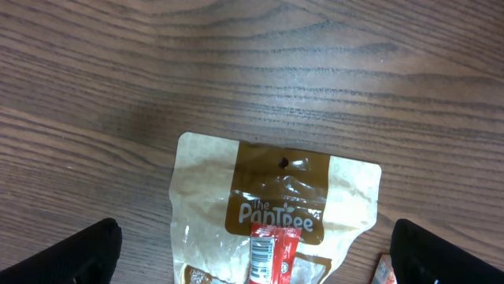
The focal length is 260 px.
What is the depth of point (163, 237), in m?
0.202
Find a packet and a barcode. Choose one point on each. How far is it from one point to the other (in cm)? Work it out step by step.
Packet: at (244, 184), depth ≈ 18.0 cm
Barcode: at (261, 244), depth ≈ 17.2 cm
Difference across the image ≈ 4.1 cm
Depth difference = 18.0 − 17.2 = 0.8 cm
Straight-line distance = √(difference across the image² + depth difference²) = √(4.1² + 0.8²) = 4.2 cm
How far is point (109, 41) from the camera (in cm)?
17.1
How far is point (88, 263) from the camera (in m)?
0.074
